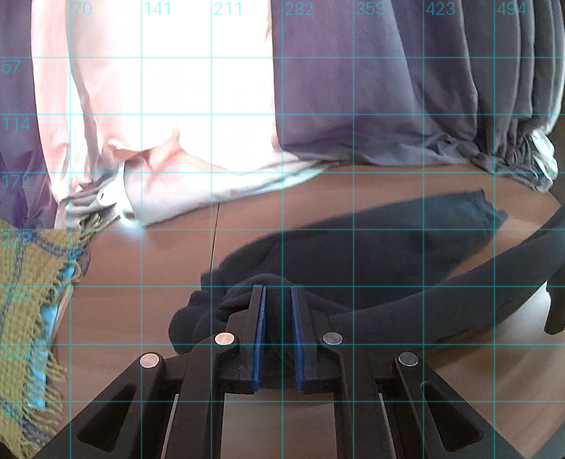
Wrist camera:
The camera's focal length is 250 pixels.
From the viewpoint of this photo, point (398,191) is 427 mm away.
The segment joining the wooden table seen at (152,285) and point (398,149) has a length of 539 mm.
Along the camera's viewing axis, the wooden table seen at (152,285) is 319 mm out.
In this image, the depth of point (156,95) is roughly 302 mm.
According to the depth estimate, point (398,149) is 478 mm from the camera.
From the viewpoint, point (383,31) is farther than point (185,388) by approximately 210 mm.
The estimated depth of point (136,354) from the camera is 240 mm.
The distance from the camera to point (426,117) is 455 mm.
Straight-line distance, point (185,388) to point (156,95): 391 mm.
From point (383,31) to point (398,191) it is 292 mm.
